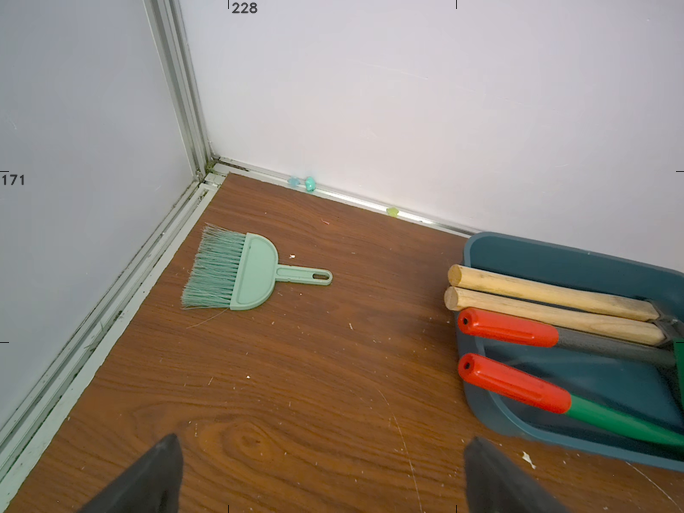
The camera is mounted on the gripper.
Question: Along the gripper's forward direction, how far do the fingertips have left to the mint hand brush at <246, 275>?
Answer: 11.6 in

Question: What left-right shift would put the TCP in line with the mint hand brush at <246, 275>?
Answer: 3.9 in to the left

